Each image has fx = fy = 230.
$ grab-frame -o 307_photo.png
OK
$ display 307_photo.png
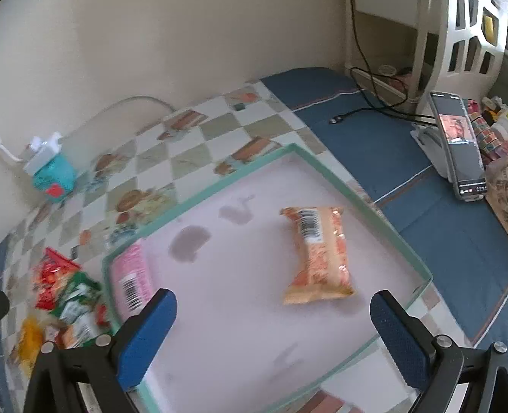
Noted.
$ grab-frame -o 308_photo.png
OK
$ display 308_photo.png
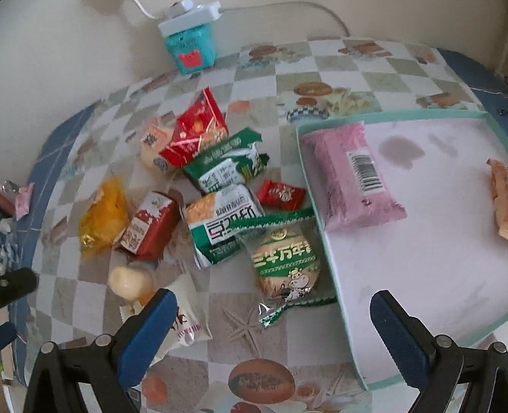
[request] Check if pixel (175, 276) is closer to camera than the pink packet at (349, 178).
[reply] No.
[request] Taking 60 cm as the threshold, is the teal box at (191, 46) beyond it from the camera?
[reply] No.
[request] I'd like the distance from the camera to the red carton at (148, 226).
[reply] 20.7 cm.
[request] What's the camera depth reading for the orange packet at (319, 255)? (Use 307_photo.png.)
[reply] 19.1 cm.
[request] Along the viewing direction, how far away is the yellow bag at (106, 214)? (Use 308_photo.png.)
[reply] 20.0 cm.
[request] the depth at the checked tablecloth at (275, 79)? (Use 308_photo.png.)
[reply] 31.6 cm.
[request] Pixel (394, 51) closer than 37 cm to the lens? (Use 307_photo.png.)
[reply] No.
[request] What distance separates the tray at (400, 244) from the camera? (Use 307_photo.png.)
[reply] 19.6 cm.
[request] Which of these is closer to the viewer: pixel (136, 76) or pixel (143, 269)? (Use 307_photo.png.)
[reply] Pixel (143, 269).
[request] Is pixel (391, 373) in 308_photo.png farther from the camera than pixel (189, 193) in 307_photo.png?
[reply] No.
